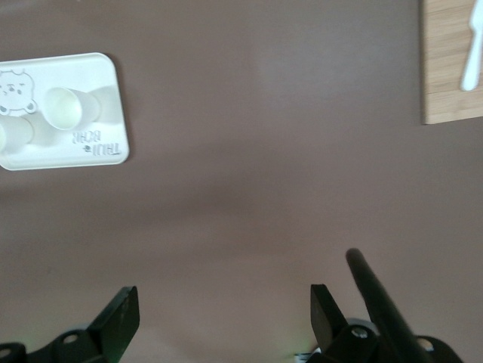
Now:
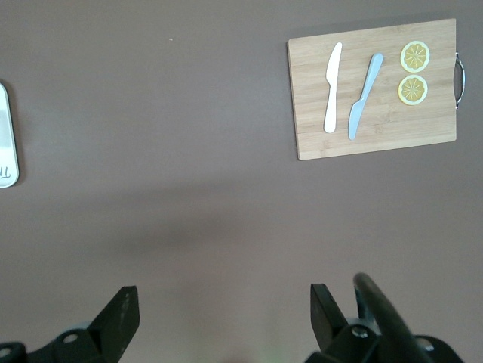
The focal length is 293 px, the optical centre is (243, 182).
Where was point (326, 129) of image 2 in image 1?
[463, 87]
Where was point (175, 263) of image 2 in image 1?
[283, 236]
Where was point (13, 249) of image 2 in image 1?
[127, 223]
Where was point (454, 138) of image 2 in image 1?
out of view
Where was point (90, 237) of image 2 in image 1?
[198, 211]
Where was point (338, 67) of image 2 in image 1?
out of view
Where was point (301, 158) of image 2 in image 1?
[428, 122]
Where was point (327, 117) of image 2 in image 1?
[467, 72]
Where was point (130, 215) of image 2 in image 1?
[239, 188]
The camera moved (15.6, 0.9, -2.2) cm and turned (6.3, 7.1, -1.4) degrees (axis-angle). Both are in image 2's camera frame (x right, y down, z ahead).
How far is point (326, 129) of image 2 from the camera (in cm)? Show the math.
Same point in image 1: (463, 87)
Lens distortion: small
With the camera's turn undone = (463, 87) rotated by (-6.3, -7.1, 1.4) degrees = (408, 132)
Parallax in x = 408 − 326 = 82 px
Pixels from centre = 408 − 243 = 165 px
Depth = (focal length × move right − pixels from centre × move ahead) ÷ parallax = (293 × 15.6 − 165 × (-2.2)) ÷ 82 = (4570.8 − (-363)) ÷ 82 = 4933.8 ÷ 82 = 60.2 cm
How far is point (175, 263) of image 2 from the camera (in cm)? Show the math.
Same point in image 1: (283, 236)
Lens distortion: small
With the camera's turn undone = (283, 236) rotated by (-6.3, -7.1, 1.4) degrees = (245, 270)
Parallax in x = 245 − 175 = 70 px
Pixels from centre = 245 − 243 = 2 px
Depth = (focal length × move right − pixels from centre × move ahead) ÷ parallax = (293 × 15.6 − 2 × (-2.2)) ÷ 70 = (4570.8 − (-4.4)) ÷ 70 = 4575.2 ÷ 70 = 65.4 cm
